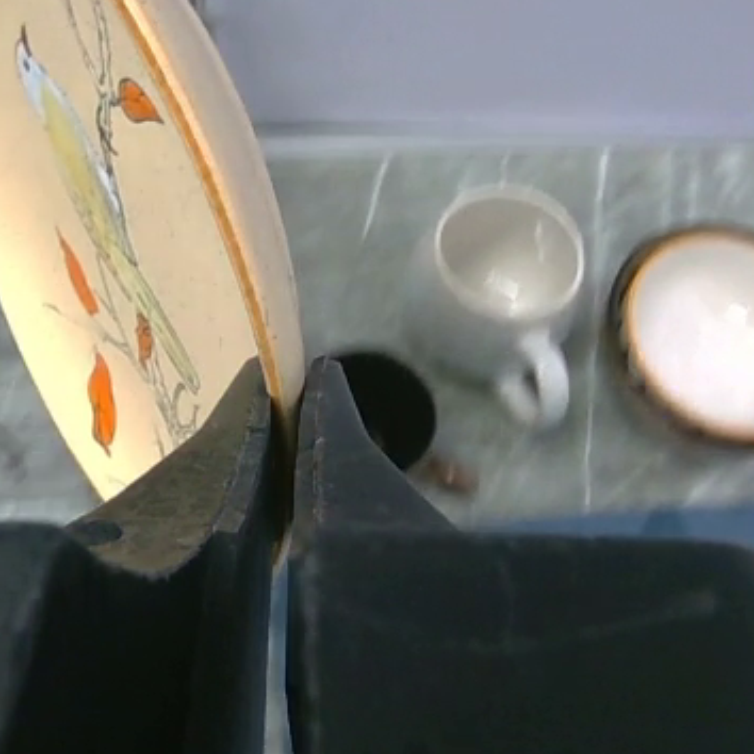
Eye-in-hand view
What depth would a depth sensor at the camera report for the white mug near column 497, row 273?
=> around 47.8 cm
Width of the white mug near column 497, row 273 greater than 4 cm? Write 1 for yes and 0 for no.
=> 1
